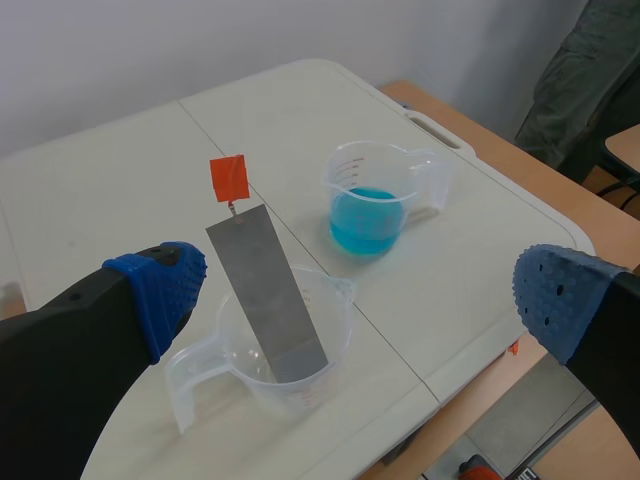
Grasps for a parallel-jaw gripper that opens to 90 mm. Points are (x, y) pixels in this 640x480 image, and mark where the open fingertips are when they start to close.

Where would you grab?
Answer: [[183, 207], [285, 200]]

